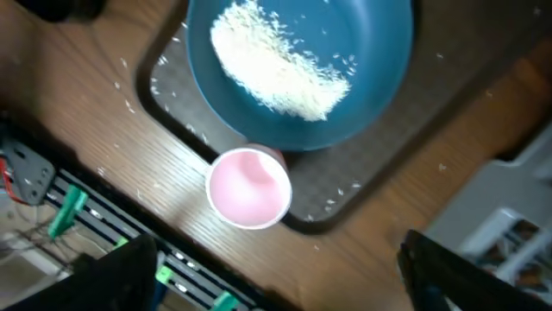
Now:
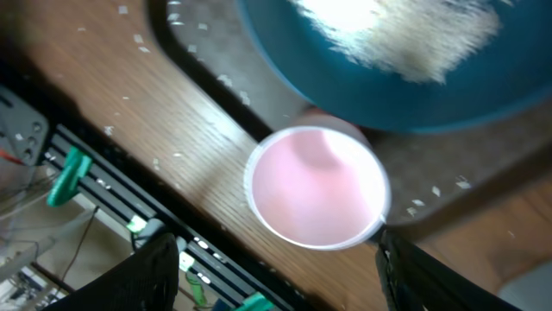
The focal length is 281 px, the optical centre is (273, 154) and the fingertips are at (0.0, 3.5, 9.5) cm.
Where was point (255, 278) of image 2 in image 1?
[223, 280]
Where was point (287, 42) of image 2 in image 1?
[230, 102]
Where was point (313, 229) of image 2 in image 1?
[253, 217]
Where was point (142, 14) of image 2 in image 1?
[131, 87]
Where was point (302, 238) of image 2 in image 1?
[245, 222]
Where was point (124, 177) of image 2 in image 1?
[115, 207]
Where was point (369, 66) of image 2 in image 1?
[282, 113]
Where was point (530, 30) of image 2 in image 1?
[364, 88]
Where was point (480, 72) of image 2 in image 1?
[344, 112]
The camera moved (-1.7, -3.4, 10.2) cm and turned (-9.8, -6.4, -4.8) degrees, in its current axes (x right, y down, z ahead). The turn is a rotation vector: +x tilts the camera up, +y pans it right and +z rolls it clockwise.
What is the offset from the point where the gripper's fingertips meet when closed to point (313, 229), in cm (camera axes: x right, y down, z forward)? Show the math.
Same point in image 1: (253, 217)
Lens distortion: small
Corrected for the turn = (253, 217) rotated by (9.8, 6.4, 4.8) degrees = (281, 167)
Disparity in y = 167 - 229 = -62 px
Pixels from centre = 167 - 154 = 13 px
Depth = (focal length × move down - pixels from centre × move ahead) / disparity = (281 × (-3.4) - 13 × 10.2) / (-62) = (-955.4 - 132.6) / (-62) = -1088 / (-62) = 17.5 cm
Right of the camera = (x - centre x) × depth / focal length = (313 - 273) × 17.5 / 281 = 2.5 cm
Down from the camera = (y - centre y) × depth / focal length = (229 - 154) × 17.5 / 281 = 4.7 cm
From the fingertips = (right, down, depth) - fingertips = (2.5, 4.7, 17.5) - (0.0, 3.5, 9.5) = (2.5, 1.2, 8.0) cm
Between the fingers? no
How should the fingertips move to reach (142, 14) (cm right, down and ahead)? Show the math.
Same point in image 1: (131, 87)
Lens distortion: small
Corrected for the turn = (131, 87) rotated by (9.8, 6.4, 4.8) degrees = (169, 27)
Disparity in x = 169 - 142 = 27 px
Pixels from centre = 169 - 273 = -104 px
Depth = (focal length × move right - pixels from centre × move ahead) / disparity = (281 × (-1.7) - (-104) × 10.2) / 27 = (-477.7 - (-1060.8)) / 27 = 583.1 / 27 = 21.6 cm
Right of the camera ≈ -10.2 cm
Down from the camera ≈ -10.9 cm
From the fingertips = (right, down, depth) - fingertips = (-10.2, -10.9, 21.6) - (0.0, 3.5, 9.5) = (-10.2, -14.4, 12.1) cm
Between the fingers? no
